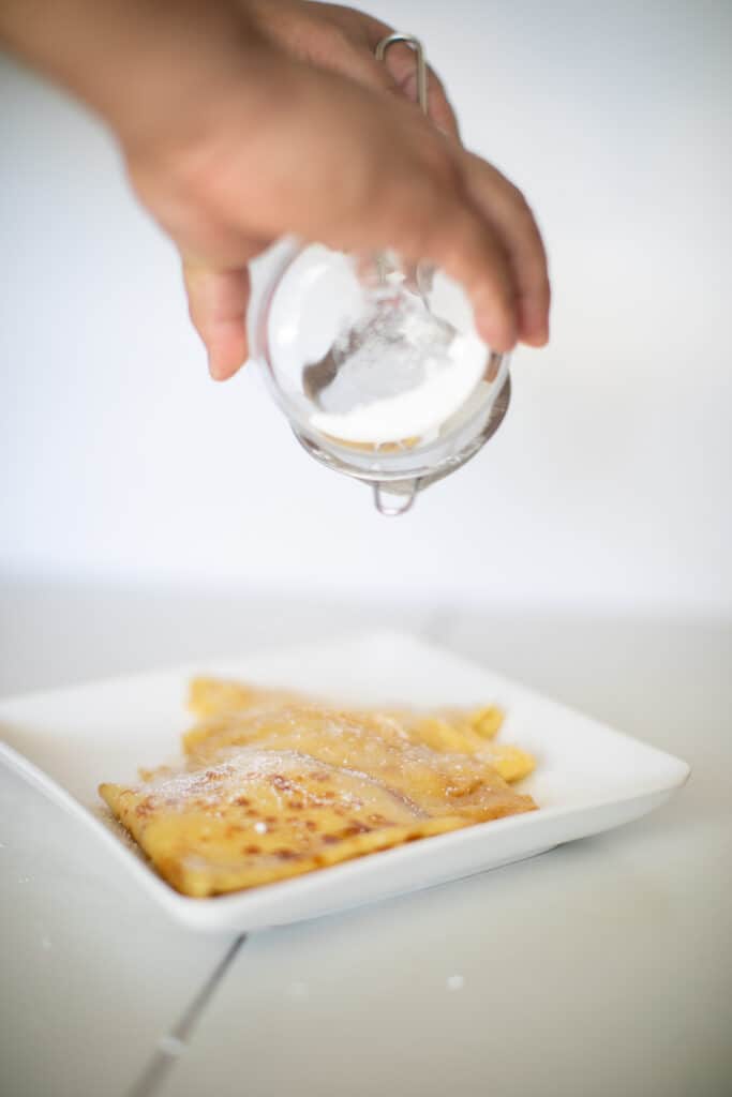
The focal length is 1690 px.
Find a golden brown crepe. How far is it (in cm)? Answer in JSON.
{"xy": [311, 784], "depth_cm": 59.5}
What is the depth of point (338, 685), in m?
0.774
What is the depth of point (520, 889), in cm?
59.0
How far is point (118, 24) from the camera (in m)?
0.447
